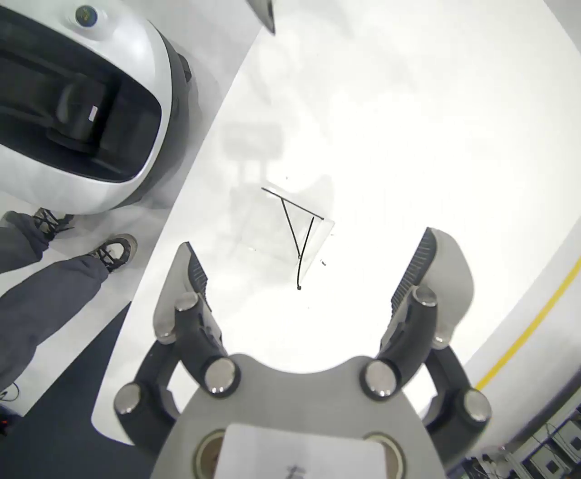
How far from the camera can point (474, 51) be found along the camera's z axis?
0.831ft

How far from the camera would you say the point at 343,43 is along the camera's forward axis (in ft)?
0.794

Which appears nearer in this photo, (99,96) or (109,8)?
(109,8)

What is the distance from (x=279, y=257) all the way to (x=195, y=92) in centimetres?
85.9

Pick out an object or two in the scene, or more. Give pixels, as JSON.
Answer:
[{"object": "thin black zip tie", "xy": [296, 236]}]

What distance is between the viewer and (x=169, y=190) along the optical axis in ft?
3.031

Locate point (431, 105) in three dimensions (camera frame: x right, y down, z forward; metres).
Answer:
(0.175, -0.153, 0.268)

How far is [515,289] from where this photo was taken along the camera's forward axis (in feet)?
1.185

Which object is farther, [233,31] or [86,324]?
[86,324]

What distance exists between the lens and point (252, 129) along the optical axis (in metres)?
0.256

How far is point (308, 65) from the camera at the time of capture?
0.245m

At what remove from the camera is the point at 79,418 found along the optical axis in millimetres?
513

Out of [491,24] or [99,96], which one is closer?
[491,24]

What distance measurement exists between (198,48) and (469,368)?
7.865 feet

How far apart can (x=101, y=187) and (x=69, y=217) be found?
1.885ft

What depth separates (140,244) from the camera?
0.970 meters

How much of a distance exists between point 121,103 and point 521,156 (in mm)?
930

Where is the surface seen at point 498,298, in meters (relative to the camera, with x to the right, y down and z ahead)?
(0.362, 0.129, 0.363)
